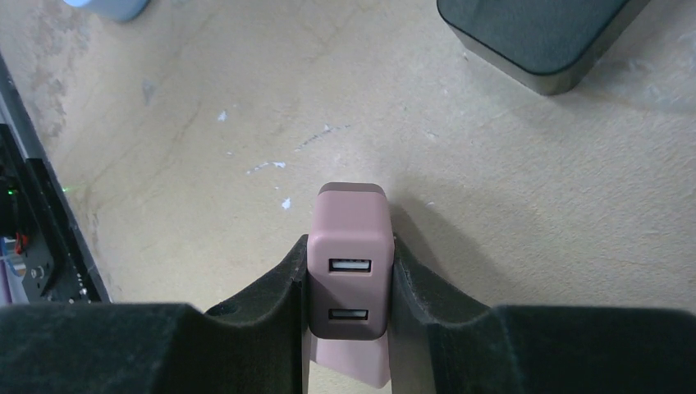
So how far away from us is the spot at pixel [541, 255] in this picture (centimeters)?
Answer:
13 cm
Can you tell how far the spot at pixel [341, 23] is from the camera (centimeters)?
Answer:
17 cm
The spot at pixel [75, 239] or the spot at pixel [35, 312]: which one is farther away from the camera?
Answer:
the spot at pixel [75, 239]
